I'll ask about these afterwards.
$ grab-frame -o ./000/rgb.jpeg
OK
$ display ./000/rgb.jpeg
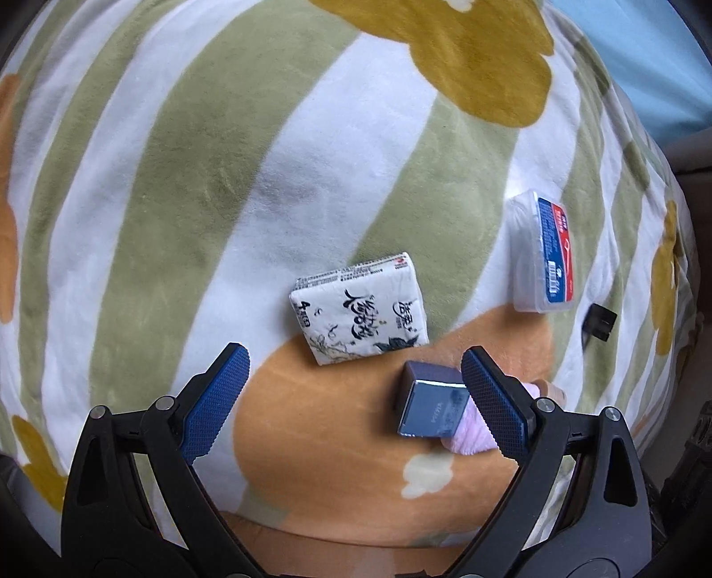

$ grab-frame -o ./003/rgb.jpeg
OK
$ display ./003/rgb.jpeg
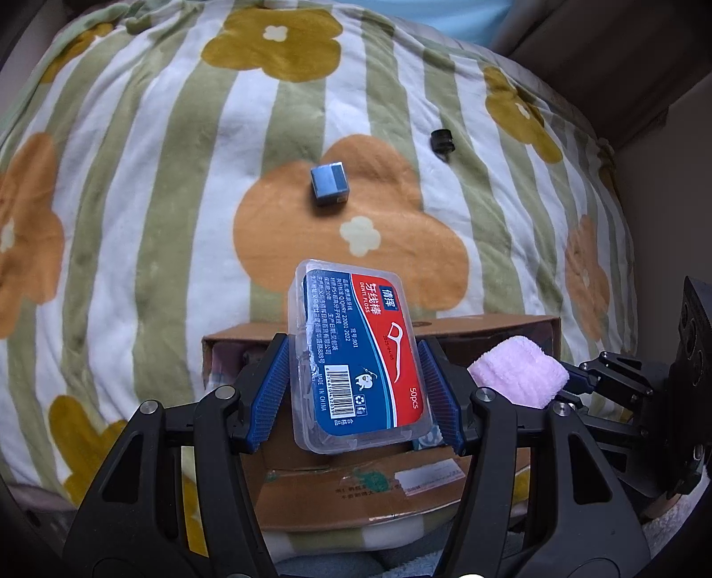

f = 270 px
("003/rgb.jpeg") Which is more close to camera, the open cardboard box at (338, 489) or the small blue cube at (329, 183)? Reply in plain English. Looks like the open cardboard box.
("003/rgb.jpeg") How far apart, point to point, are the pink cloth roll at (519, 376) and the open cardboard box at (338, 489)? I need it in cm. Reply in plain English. 20.6 centimeters
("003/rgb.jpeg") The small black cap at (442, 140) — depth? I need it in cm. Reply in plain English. It's roughly 39.0 centimeters from the lens.
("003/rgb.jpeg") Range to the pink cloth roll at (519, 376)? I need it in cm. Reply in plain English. The camera is 13.9 centimeters from the pink cloth roll at (519, 376).
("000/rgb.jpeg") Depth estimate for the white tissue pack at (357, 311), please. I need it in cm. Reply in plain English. That's 13.2 centimeters.
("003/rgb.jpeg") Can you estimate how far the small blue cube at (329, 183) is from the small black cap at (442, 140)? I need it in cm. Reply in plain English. 22.0 centimeters
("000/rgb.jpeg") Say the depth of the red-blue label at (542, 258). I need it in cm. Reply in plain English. Looks like 14.6 centimeters.
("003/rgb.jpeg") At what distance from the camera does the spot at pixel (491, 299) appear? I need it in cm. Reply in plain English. It's about 36.5 centimeters away.
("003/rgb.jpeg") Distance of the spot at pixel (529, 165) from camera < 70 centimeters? yes
